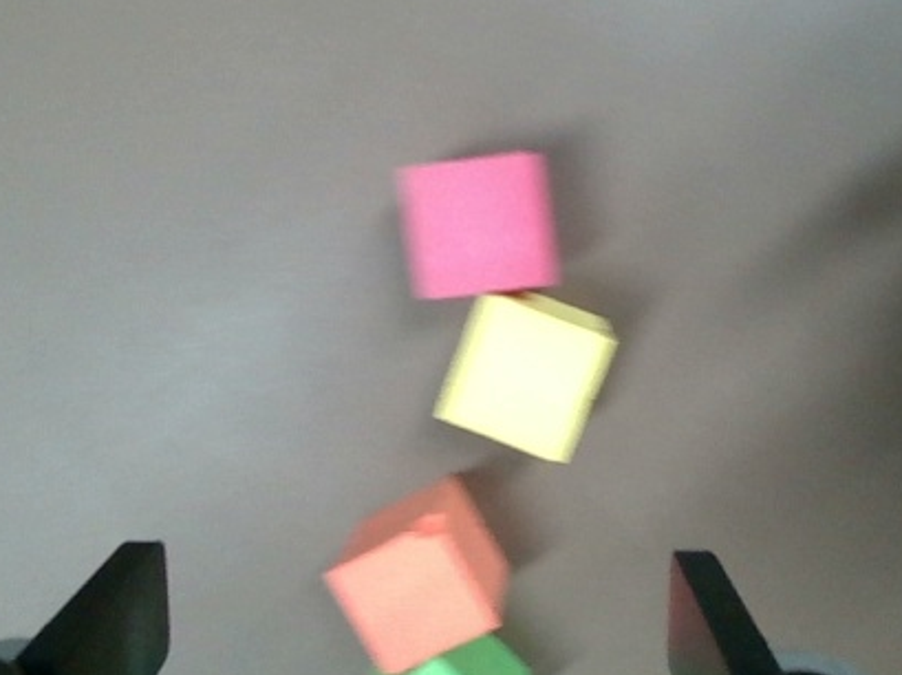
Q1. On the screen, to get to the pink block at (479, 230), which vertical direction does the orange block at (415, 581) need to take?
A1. up

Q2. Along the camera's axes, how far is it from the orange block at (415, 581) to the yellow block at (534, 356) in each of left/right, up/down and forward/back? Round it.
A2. 2 inches to the right / 4 inches up / 0 inches back

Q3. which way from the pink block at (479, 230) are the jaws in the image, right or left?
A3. left

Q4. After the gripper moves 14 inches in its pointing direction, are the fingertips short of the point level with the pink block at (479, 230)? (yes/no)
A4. no

